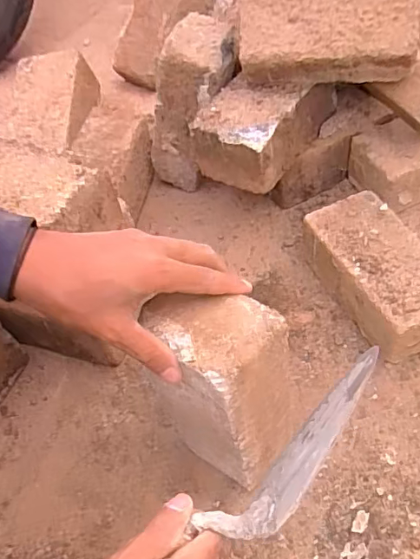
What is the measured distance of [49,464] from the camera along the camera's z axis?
0.536 metres

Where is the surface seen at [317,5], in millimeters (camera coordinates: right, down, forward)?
(129, -309, 614)

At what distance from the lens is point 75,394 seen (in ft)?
1.946

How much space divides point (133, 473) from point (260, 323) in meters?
0.264

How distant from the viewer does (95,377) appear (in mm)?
605

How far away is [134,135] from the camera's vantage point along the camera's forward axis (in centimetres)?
76.0

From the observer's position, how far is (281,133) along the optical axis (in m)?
0.635

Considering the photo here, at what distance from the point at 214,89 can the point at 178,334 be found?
424 mm

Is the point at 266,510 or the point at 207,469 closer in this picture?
the point at 266,510

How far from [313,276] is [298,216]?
0.411 ft

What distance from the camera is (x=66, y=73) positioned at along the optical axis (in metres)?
0.824

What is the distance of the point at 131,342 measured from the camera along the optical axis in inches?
13.39

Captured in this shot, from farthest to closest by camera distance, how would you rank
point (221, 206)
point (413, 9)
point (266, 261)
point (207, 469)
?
point (221, 206) > point (266, 261) > point (413, 9) > point (207, 469)

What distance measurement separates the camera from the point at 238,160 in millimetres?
641

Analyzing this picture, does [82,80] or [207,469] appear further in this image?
[82,80]

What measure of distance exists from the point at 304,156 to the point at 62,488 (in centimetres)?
53.4

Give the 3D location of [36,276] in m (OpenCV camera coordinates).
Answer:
(-0.105, 0.002, 0.320)

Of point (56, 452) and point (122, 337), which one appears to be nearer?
point (122, 337)

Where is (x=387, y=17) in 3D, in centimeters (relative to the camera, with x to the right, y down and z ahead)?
(20.5, -29.1, 58.9)

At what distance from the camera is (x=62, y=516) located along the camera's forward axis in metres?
0.491

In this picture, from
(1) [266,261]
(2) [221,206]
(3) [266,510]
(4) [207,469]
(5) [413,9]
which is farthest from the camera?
(2) [221,206]

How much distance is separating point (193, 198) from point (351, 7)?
341 millimetres

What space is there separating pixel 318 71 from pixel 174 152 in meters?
0.240
